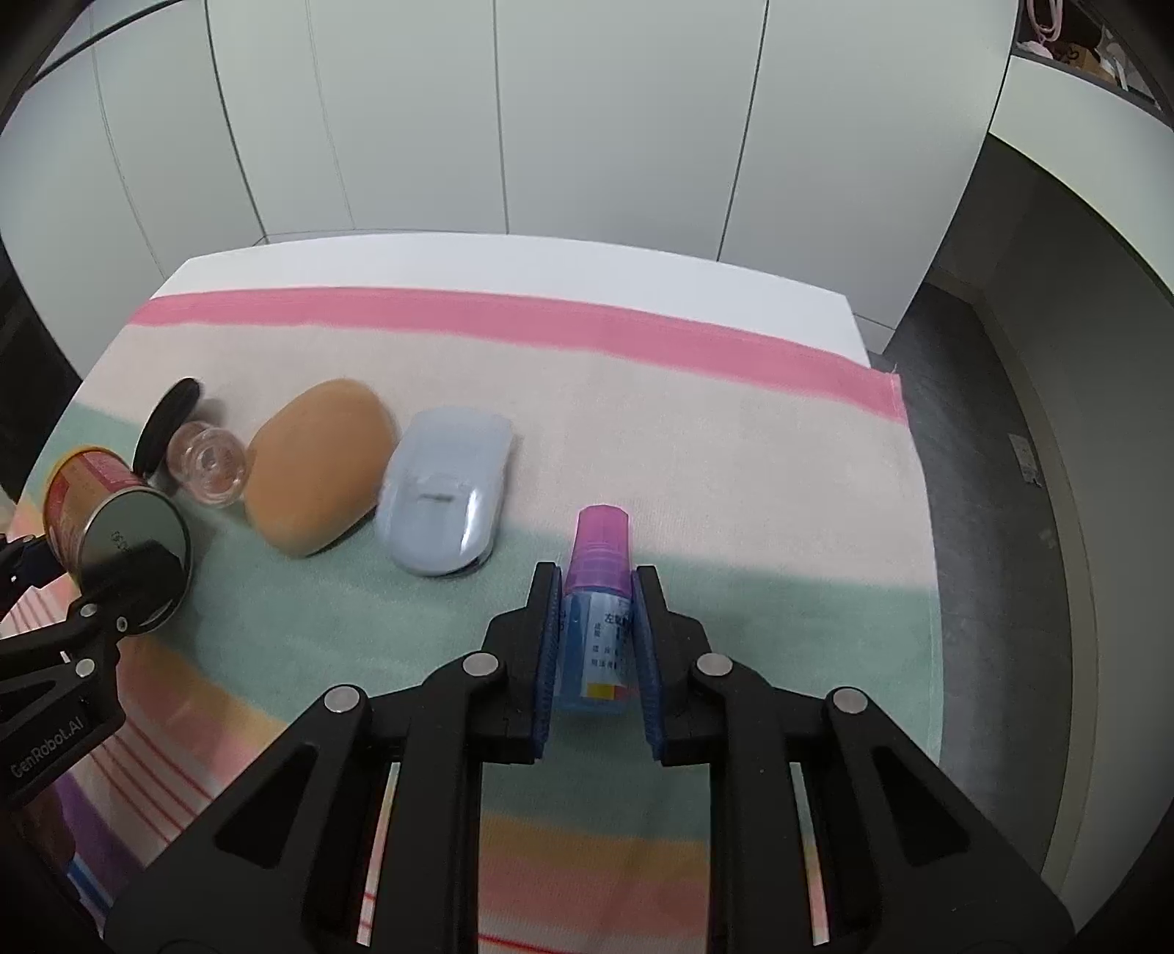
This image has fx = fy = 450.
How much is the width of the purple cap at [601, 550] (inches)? Approx. 0.6 in.
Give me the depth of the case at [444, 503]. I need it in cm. Approx. 12.9 cm.
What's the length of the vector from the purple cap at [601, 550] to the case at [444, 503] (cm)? Approx. 4.9 cm.
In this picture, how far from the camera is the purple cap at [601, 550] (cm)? Approx. 11.9 cm.
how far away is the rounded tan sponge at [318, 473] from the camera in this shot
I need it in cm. Approx. 12.7 cm.
